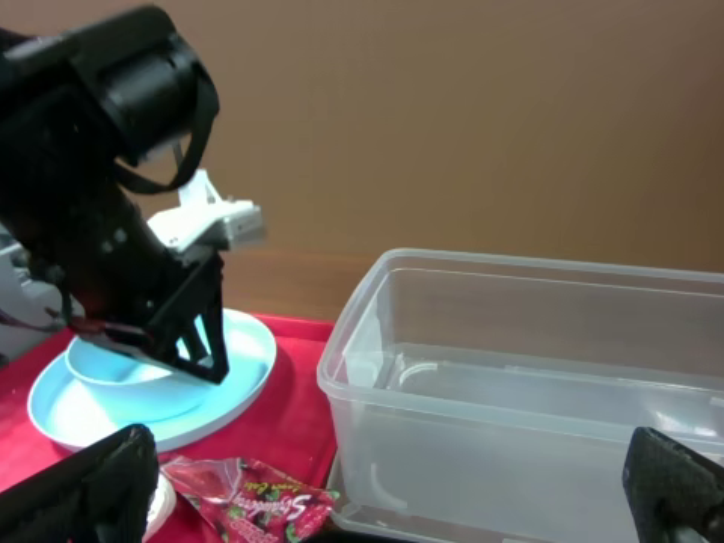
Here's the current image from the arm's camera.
### Depth estimate for the tub @ (518,438), please.
[a] 9.1 inches [b] 24.7 inches [c] 15.0 inches [d] 5.6 inches
a

### How much is the distance from the spot at (652,156) to the spot at (451,430)?
[a] 8.2 inches [b] 11.8 inches [c] 17.0 inches
c

### What's the spatial distance between the tub @ (518,438) and the spot at (432,184)?
[a] 8.5 inches [b] 15.6 inches
b

